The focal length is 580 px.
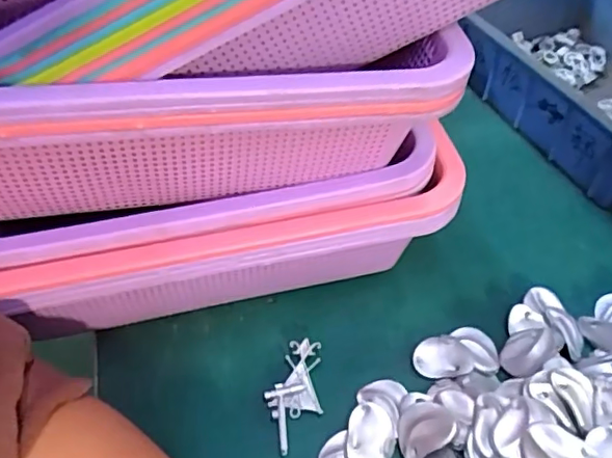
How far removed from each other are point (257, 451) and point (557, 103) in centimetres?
35.0

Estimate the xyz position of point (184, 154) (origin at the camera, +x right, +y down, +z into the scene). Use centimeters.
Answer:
(-5.5, -3.5, 26.7)

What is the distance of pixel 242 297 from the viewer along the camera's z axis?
38.0 centimetres

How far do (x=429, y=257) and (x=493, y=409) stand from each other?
4.99 inches

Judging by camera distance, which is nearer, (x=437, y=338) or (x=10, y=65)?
(x=10, y=65)

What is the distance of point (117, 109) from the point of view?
224 mm

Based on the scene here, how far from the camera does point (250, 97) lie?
9.16 inches

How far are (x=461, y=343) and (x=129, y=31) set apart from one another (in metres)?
0.260

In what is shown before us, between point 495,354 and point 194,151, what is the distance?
0.730 ft

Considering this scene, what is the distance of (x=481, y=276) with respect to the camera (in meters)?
0.407

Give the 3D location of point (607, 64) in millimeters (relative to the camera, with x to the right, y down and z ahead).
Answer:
(305, -167, 573)

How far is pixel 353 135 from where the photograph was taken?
0.286 m

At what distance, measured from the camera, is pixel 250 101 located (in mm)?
234

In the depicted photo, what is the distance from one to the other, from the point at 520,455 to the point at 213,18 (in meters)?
0.247

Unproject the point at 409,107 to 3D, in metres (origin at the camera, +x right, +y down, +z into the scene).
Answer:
(0.047, -0.055, 0.258)

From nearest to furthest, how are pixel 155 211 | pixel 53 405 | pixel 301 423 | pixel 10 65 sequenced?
pixel 10 65 → pixel 53 405 → pixel 155 211 → pixel 301 423

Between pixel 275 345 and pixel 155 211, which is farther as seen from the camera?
pixel 275 345

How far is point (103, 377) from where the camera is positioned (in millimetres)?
349

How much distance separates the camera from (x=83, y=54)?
220 millimetres

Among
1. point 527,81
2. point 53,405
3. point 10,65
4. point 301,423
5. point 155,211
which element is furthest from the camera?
point 527,81

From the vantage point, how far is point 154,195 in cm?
29.7

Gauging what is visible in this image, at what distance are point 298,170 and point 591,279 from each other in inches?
9.23
